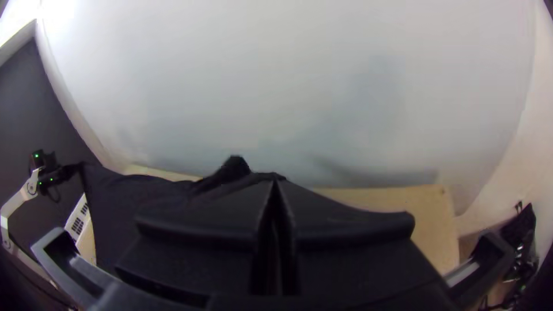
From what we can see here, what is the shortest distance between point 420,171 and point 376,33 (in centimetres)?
35.2

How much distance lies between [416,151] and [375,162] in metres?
0.103

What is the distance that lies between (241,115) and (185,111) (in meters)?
0.160

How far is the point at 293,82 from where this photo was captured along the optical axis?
33.9cm

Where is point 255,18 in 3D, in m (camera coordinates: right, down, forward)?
(-0.034, -0.180, 0.277)

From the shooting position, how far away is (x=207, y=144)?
1.696 feet

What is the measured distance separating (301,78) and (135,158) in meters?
0.844

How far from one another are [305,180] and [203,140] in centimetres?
29.1

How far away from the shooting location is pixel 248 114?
412 millimetres

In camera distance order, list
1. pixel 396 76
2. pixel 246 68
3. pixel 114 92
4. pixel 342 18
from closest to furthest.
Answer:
pixel 342 18 < pixel 396 76 < pixel 246 68 < pixel 114 92

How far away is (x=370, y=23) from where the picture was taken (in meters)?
0.237

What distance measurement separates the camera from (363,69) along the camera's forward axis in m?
0.289

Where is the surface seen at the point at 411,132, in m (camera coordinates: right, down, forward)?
(0.273, 0.001, 0.334)

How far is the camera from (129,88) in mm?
465

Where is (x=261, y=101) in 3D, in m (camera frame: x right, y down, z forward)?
(-0.029, -0.060, 0.382)

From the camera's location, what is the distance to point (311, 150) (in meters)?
0.432

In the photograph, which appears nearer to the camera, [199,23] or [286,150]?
[199,23]

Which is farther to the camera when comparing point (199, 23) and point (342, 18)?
point (199, 23)

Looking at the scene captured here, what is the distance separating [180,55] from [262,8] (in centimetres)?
20.2

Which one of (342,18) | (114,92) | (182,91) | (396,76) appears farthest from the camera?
(114,92)

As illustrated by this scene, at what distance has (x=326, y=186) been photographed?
494 mm

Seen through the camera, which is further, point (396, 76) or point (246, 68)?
point (246, 68)

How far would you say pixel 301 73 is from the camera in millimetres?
323
